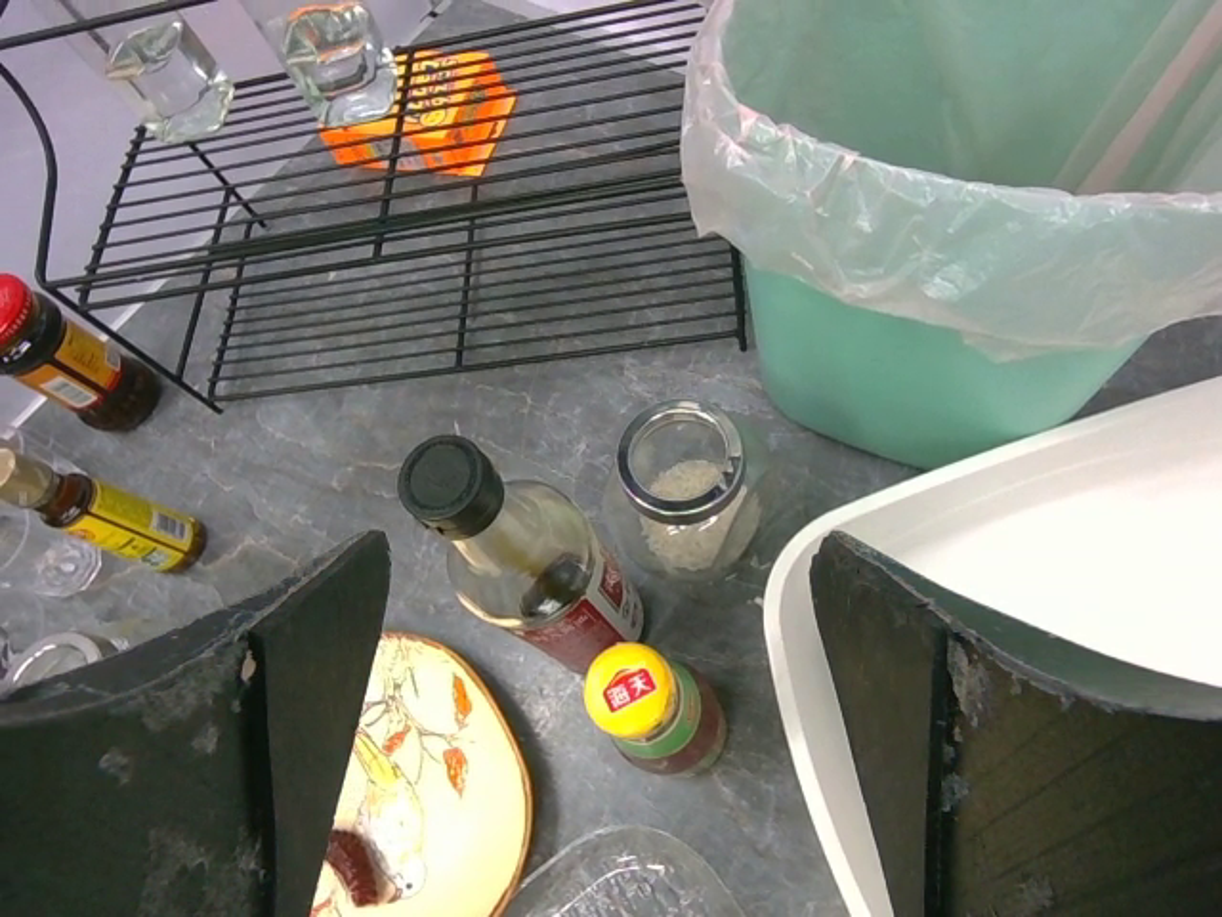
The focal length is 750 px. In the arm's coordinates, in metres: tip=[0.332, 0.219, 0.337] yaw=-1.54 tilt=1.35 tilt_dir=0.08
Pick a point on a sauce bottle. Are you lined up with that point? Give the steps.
Sauce bottle: at (531, 572)
Going straight down, the gripper lands at: (675, 676)
Offset right in the image ≈ -0.055 m
Offset up in the image ≈ 0.044 m
Image right, in the arm's axes = (cos(yaw), sin(yaw)) = (cos(-1.54), sin(-1.54)) = (0.031, -1.000)
Image up, in the arm's axes = (-sin(yaw), cos(yaw)) = (1.000, 0.031)
Move = offset right * image right + offset up * image up = -0.055 * (0.031, -1.000) + 0.044 * (1.000, 0.031) = (0.042, 0.056) m
Target = tip + move = (0.332, 0.219) + (0.042, 0.056) = (0.374, 0.275) m
Length of the move = sqrt(0.042^2 + 0.056^2) = 0.070 m
Lined up (within 0.02 m)? 0.070 >= 0.02, so no
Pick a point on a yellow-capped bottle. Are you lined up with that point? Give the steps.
Yellow-capped bottle: at (655, 705)
Going straight down, the gripper lands at: (675, 676)
Offset right in the image ≈ -0.007 m
Offset up in the image ≈ -0.010 m
Image right, in the arm's axes = (cos(yaw), sin(yaw)) = (cos(-1.54), sin(-1.54)) = (0.031, -1.000)
Image up, in the arm's axes = (-sin(yaw), cos(yaw)) = (1.000, 0.031)
Move = offset right * image right + offset up * image up = -0.007 * (0.031, -1.000) + (-0.010) * (1.000, 0.031) = (-0.010, 0.007) m
Target = tip + move = (0.332, 0.219) + (-0.010, 0.007) = (0.322, 0.226) m
Length of the move = sqrt((-0.010)^2 + 0.007^2) = 0.012 m
Lined up (within 0.02 m)? 0.012 < 0.02, so yes
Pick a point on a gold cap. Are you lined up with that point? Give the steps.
Gold cap: at (27, 478)
Going straight down, the gripper lands at: (675, 676)
Offset right in the image ≈ -0.376 m
Offset up in the image ≈ 0.137 m
Image right, in the arm's axes = (cos(yaw), sin(yaw)) = (cos(-1.54), sin(-1.54)) = (0.031, -1.000)
Image up, in the arm's axes = (-sin(yaw), cos(yaw)) = (1.000, 0.031)
Move = offset right * image right + offset up * image up = -0.376 * (0.031, -1.000) + 0.137 * (1.000, 0.031) = (0.125, 0.380) m
Target = tip + move = (0.332, 0.219) + (0.125, 0.380) = (0.457, 0.599) m
Length of the move = sqrt(0.125^2 + 0.380^2) = 0.400 m
Lined up (within 0.02 m)? 0.400 >= 0.02, so no
